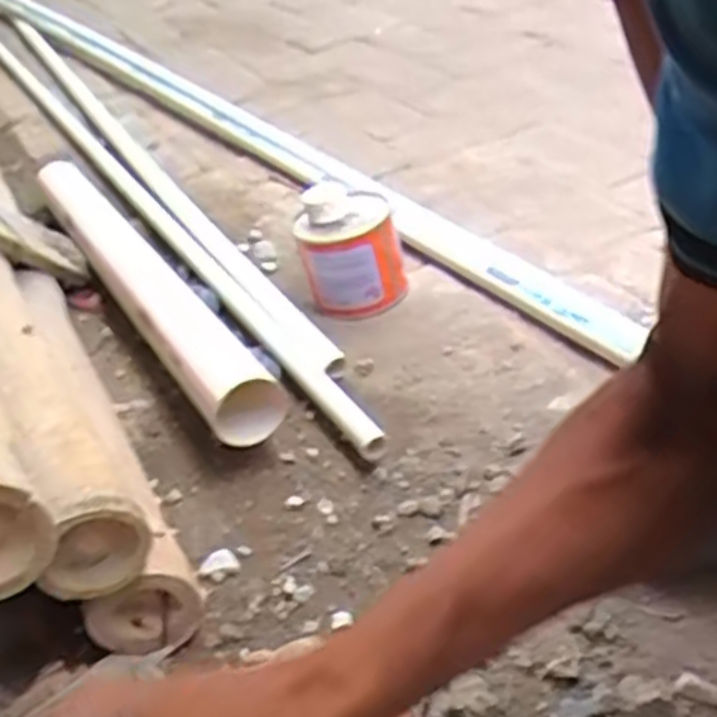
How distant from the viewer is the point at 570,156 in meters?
1.15

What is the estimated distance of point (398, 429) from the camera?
0.77 meters

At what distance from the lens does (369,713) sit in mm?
324

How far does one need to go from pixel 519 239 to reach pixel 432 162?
0.795 feet

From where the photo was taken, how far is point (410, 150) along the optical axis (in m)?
1.25

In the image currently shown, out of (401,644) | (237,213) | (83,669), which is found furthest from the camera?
(237,213)

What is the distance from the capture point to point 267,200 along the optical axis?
3.750 feet

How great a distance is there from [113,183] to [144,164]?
0.09 m

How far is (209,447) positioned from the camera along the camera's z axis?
788 millimetres

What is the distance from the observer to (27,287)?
0.88 metres

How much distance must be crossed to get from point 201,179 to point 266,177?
0.10 m

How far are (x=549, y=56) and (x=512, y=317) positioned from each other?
0.78 m

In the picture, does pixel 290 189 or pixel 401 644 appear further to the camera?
pixel 290 189

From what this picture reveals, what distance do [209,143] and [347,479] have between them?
81.8 centimetres

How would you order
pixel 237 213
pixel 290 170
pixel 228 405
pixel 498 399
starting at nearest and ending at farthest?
pixel 228 405 < pixel 498 399 < pixel 237 213 < pixel 290 170

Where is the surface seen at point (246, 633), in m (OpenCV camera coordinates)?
(-0.075, 0.186, 0.611)

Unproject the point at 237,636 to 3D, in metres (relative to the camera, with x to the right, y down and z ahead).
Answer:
(-0.081, 0.188, 0.611)

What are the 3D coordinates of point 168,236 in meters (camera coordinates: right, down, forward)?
(-0.236, -0.152, 1.132)

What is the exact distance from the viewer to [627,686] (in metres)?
0.53

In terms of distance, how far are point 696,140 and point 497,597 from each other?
19.0cm

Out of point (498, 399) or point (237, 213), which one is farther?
point (237, 213)

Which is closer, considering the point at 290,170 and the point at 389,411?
the point at 389,411

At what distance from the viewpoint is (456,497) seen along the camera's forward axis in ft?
2.25
